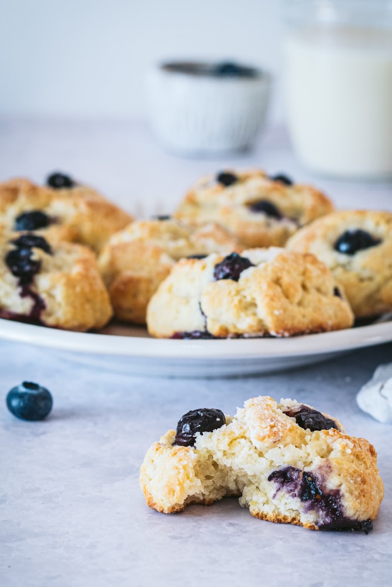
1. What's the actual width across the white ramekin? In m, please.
0.074 m
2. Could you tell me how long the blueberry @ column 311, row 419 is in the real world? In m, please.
0.016 m
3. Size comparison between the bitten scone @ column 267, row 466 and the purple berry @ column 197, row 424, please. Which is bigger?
The bitten scone
